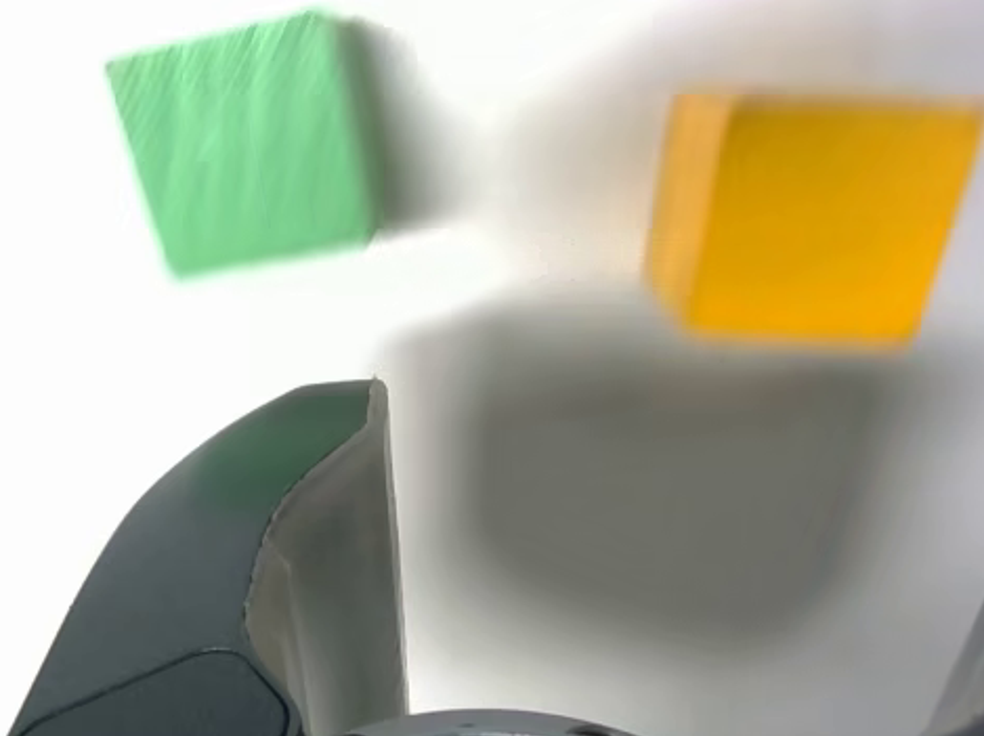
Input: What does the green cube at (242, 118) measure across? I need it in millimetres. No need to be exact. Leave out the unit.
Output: 40
